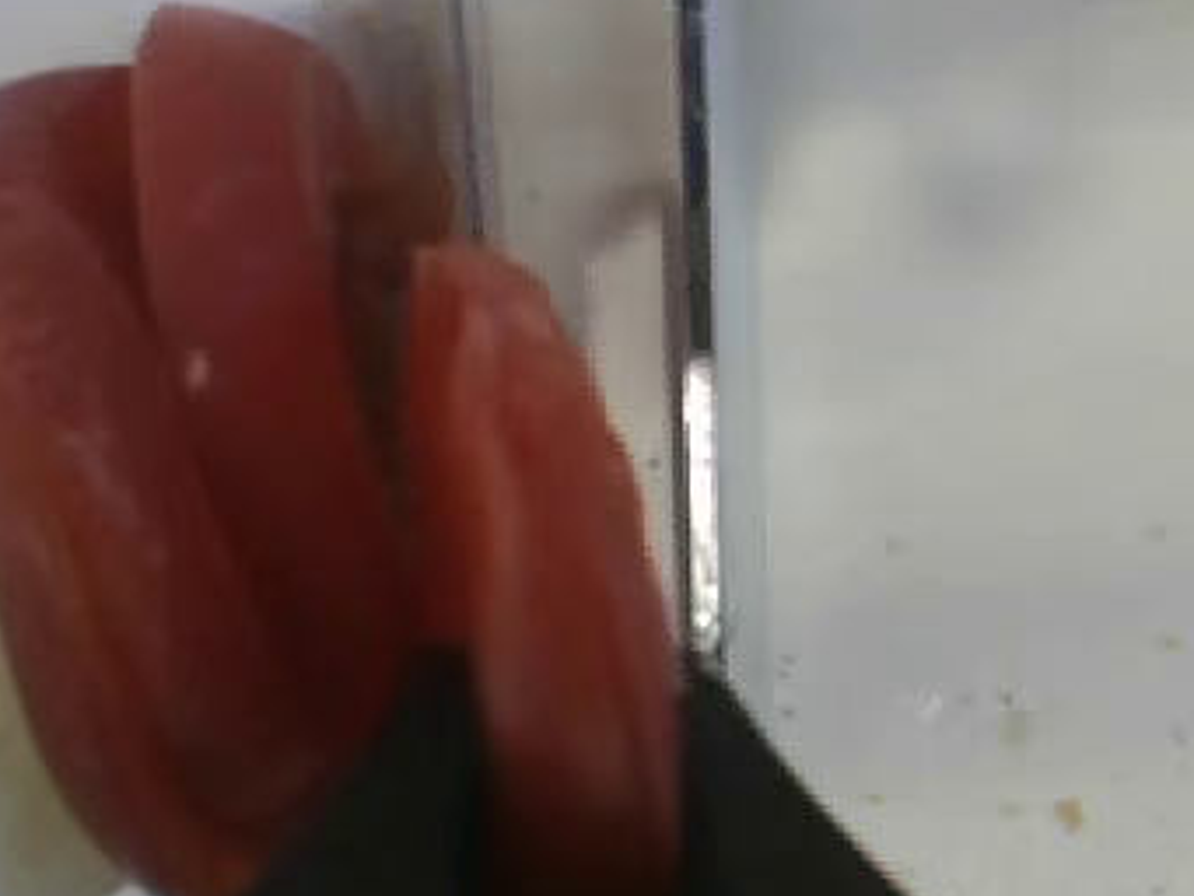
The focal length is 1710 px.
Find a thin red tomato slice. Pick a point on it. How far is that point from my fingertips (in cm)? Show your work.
Where the fingertips would meet: pixel (568, 773), depth ~ 12.1 cm
Thin red tomato slice: pixel (544, 582), depth ~ 10.6 cm
Forward = object depth - fingertip depth = 10.6 - 12.1 = -1.5 cm
Right of the fingertips ~ -0.2 cm
Down from the fingertips ~ -1.5 cm
Straight-line distance = sqrt(forward**2 + right**2 + down**2) = sqrt((-1.5)**2 + (-0.2)**2 + (-1.5)**2) = 2.1 cm
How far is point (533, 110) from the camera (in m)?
0.185
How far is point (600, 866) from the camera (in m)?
0.101
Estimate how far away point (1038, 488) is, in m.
0.200
